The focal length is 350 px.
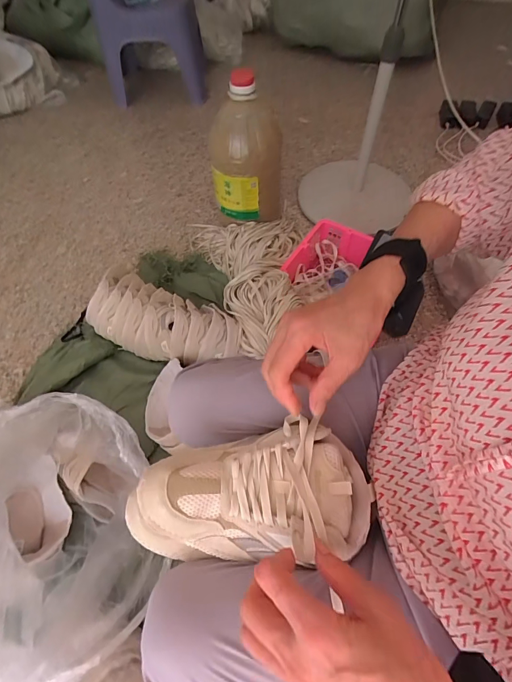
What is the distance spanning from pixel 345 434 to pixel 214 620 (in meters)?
0.227

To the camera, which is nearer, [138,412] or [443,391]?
[443,391]

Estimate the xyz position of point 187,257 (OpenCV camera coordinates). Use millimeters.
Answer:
(-216, -261, 1102)

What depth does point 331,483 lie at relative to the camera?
316 mm

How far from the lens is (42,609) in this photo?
17.99 inches

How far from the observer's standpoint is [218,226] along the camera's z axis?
1.212 metres

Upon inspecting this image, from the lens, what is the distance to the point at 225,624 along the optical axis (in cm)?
29.7

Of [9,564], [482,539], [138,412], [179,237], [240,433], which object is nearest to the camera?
[482,539]

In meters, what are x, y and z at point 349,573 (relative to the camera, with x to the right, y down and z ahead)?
(0.067, 0.167, 0.252)

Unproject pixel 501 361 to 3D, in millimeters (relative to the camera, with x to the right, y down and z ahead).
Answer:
(176, 14, 251)

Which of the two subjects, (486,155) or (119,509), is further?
(119,509)

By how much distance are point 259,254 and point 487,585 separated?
3.015 ft

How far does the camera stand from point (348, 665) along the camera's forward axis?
0.201 meters

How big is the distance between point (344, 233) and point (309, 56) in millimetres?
1890

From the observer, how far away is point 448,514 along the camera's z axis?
11.19 inches

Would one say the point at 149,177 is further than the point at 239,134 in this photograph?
Yes

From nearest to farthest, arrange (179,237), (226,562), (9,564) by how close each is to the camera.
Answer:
1. (226,562)
2. (9,564)
3. (179,237)

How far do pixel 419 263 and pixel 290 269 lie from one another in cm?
68.7

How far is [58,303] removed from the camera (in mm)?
998

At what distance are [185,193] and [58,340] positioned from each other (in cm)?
70.2

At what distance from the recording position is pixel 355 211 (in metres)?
1.302

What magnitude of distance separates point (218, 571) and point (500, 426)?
27.3 centimetres

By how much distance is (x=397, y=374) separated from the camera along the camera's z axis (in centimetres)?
39.9
